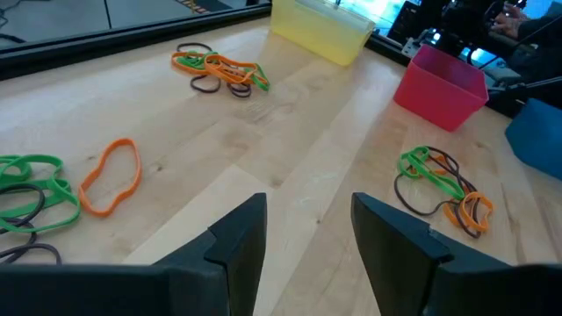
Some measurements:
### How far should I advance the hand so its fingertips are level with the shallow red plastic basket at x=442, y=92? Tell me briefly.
Around 34.2cm to go.

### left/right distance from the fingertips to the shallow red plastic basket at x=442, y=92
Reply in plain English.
For the shallow red plastic basket at x=442, y=92: 22.9cm to the right.

